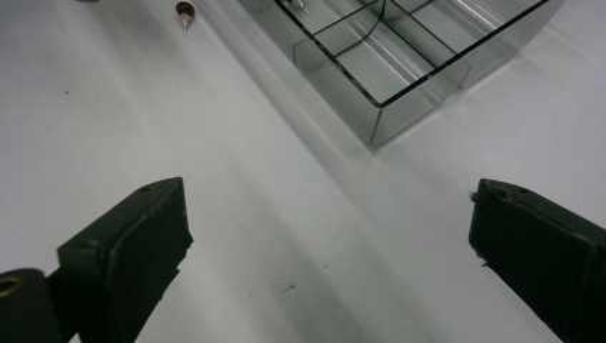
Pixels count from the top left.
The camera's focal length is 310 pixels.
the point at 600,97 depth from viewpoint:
166 mm
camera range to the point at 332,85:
147 mm
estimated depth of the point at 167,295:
138 mm
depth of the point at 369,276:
138 mm
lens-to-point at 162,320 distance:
134 mm
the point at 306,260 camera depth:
142 mm
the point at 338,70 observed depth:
127 mm
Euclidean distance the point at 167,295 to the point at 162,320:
11 mm
